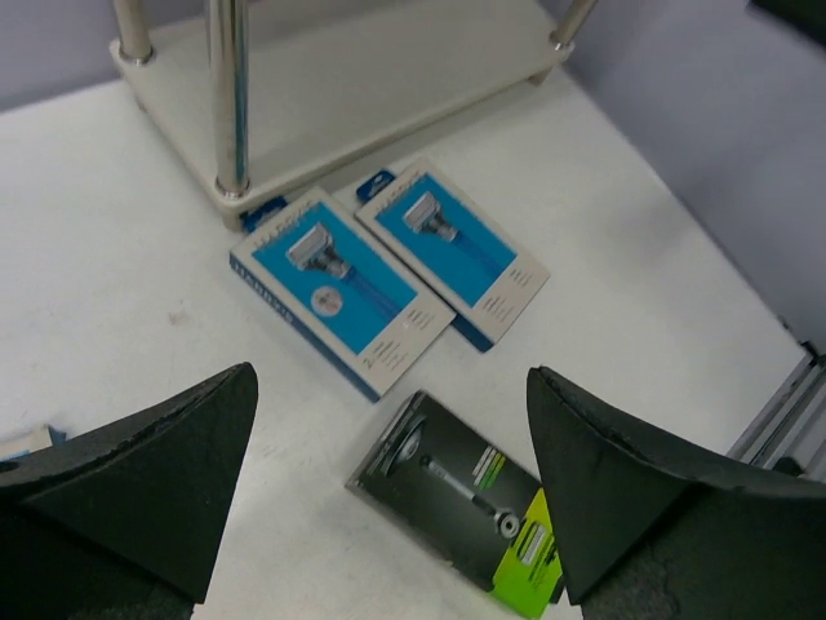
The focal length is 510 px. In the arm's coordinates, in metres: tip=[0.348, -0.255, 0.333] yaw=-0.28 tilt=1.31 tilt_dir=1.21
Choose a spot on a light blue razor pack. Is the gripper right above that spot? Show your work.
Light blue razor pack: pixel (431, 225)
Going straight down, the gripper lands at: (300, 479)
Error right in the image ≈ 0.105 m
Error up in the image ≈ 0.251 m
Image right, in the arm's axes = (cos(yaw), sin(yaw)) = (cos(-0.28), sin(-0.28)) = (0.961, -0.276)
Image up, in the arm's axes = (-sin(yaw), cos(yaw)) = (0.276, 0.961)
Move = error right × image right + error up × image up = 0.105 × (0.961, -0.276) + 0.251 × (0.276, 0.961) = (0.170, 0.212) m
Goal = tip + move = (0.348, -0.255) + (0.170, 0.212) = (0.518, -0.043) m
Distance to move = √(0.170² + 0.212²) = 0.272 m
Lined up (within 0.02 m)? 0.272 ≥ 0.02, so no
